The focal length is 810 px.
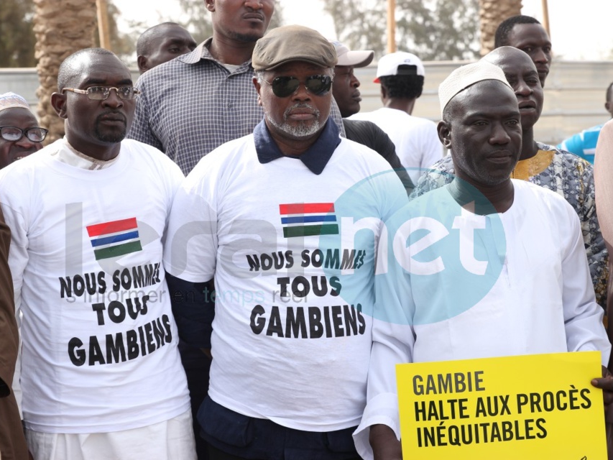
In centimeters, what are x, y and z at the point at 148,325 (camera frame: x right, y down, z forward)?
(-63, 38, 320)

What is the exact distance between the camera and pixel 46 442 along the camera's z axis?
10.2 feet

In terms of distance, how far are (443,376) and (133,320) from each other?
3.95ft

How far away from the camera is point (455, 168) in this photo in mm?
3211

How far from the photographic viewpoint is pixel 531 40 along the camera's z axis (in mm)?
4673

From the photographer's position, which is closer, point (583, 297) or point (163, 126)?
point (583, 297)

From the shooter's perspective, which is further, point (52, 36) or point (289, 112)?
point (52, 36)

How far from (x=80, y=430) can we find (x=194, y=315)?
0.63m

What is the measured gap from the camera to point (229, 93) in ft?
13.4

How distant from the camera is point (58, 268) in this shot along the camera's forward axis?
3.12 meters

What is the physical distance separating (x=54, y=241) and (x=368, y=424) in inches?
54.3

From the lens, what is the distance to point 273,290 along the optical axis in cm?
309

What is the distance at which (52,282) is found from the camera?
3114 mm

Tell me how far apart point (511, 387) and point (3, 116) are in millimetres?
2838

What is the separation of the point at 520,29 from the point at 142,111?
2.23 metres

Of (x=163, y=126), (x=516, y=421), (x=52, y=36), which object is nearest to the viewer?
(x=516, y=421)

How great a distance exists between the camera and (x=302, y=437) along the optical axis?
3035 mm

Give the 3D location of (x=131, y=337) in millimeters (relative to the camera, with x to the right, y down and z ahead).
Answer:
(-680, 418, 3146)

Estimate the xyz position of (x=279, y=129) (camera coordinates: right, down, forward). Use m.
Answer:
(-0.11, -0.40, 3.19)

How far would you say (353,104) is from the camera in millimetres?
5631

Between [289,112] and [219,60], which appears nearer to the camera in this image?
[289,112]

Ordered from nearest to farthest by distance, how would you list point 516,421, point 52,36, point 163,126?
point 516,421 < point 163,126 < point 52,36

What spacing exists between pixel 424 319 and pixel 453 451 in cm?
48
